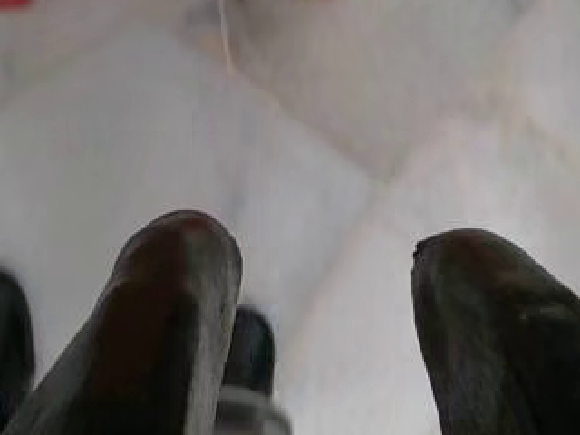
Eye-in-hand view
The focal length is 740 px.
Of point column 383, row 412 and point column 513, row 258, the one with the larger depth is point column 383, row 412.
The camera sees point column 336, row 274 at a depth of 64.6 centimeters.
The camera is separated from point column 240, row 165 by 64.2 centimeters.
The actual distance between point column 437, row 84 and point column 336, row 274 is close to 19.1 centimeters.
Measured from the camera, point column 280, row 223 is 64.4 centimeters away.
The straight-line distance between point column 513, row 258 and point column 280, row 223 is 55.7 centimeters.
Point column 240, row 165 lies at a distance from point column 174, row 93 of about 8.6 centimeters.
